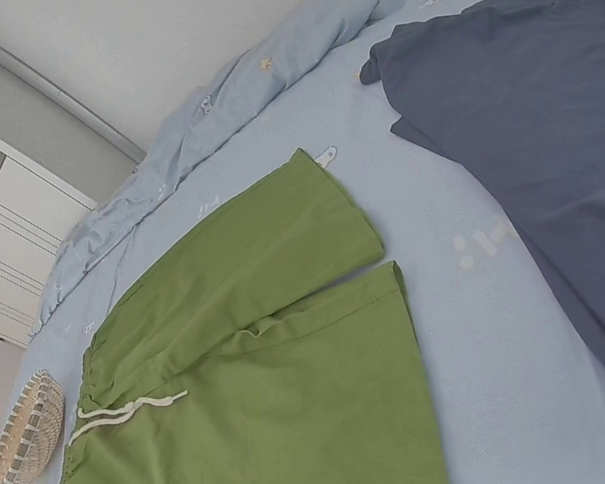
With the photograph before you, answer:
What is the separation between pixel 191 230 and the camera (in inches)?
20.83

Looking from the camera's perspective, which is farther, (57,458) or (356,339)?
(57,458)

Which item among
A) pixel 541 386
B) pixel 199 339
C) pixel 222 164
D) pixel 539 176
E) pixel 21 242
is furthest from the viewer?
pixel 21 242

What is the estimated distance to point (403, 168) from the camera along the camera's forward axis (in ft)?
1.140

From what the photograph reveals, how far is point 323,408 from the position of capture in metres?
0.218

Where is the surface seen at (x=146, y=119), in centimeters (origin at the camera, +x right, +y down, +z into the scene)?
(-78.5, -68.0, 168.8)

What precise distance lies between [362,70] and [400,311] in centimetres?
41.2

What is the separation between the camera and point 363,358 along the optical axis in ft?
0.750

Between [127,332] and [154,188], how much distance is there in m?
0.453

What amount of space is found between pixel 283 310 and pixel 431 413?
0.524ft

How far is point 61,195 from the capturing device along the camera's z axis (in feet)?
4.309

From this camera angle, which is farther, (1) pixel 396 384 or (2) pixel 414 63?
(2) pixel 414 63

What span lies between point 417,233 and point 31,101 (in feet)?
6.158

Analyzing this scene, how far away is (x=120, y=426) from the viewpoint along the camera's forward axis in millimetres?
328

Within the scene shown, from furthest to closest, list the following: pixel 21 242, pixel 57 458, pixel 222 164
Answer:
pixel 21 242, pixel 222 164, pixel 57 458

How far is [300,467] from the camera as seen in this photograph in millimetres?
196

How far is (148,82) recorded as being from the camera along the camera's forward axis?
156.9cm

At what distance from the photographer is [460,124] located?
1.059ft

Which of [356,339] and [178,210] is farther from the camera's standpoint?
[178,210]

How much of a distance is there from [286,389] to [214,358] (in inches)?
4.00

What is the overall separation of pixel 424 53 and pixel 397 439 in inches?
17.88

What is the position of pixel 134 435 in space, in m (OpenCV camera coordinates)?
(-0.183, 0.204, 0.297)

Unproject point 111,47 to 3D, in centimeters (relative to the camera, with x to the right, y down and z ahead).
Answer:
(-84.1, -97.9, 142.2)
